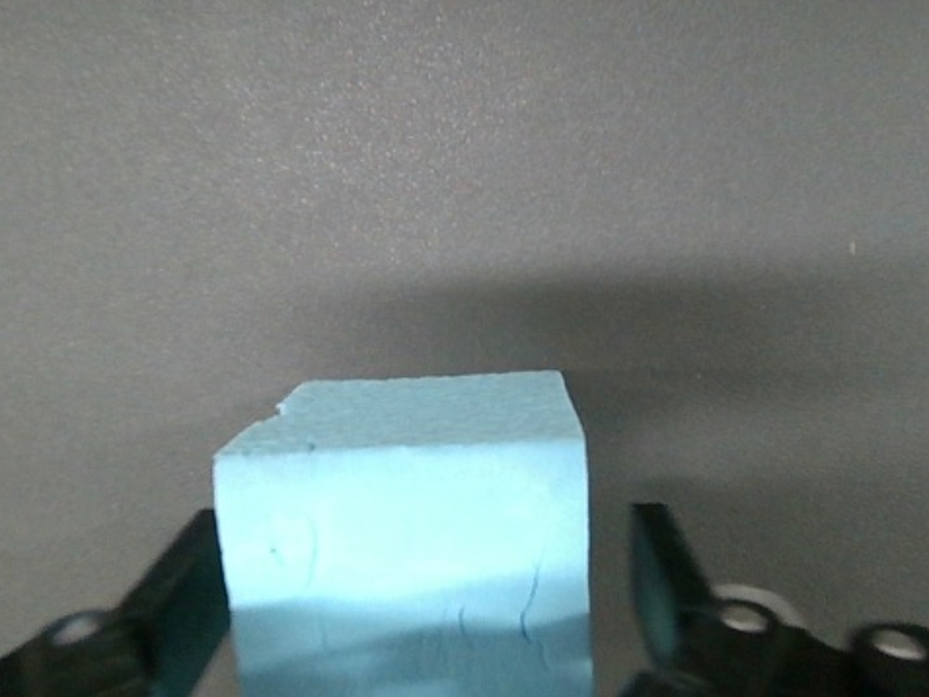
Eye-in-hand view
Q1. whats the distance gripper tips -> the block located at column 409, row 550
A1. Looks like 0.061 meters.

